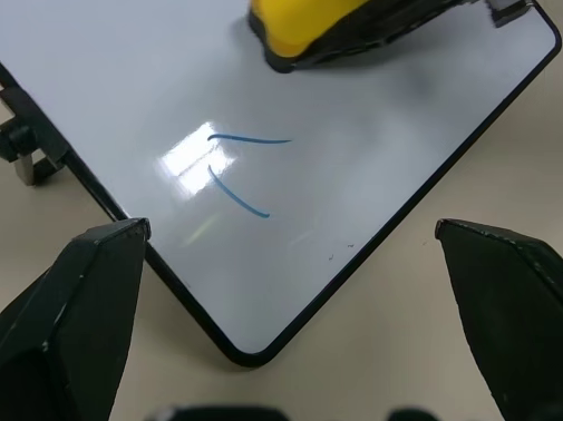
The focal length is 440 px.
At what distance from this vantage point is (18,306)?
6.3 centimetres

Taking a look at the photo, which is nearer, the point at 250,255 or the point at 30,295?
the point at 30,295

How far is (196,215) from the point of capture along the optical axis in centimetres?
17.2

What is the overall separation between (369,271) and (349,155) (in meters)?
0.05

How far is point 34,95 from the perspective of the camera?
15.8cm

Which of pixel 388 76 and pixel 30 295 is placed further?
pixel 388 76

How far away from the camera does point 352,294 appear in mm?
190

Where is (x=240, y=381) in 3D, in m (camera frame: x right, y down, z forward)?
(-0.016, 0.066, 0.171)

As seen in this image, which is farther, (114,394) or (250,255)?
(250,255)

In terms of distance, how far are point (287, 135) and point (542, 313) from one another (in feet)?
0.45

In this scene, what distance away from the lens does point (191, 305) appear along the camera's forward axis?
165 mm

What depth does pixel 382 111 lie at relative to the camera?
0.22 m

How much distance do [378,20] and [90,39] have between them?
11.6 centimetres

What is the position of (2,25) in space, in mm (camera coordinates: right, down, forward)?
(-106, -71, 159)

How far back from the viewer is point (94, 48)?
170 mm

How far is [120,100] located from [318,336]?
123 millimetres

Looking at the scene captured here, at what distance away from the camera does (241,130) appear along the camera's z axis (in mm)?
186

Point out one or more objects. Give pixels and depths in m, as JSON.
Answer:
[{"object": "eraser", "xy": [326, 9], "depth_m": 0.190}, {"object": "drawing", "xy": [250, 139], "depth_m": 0.187}]
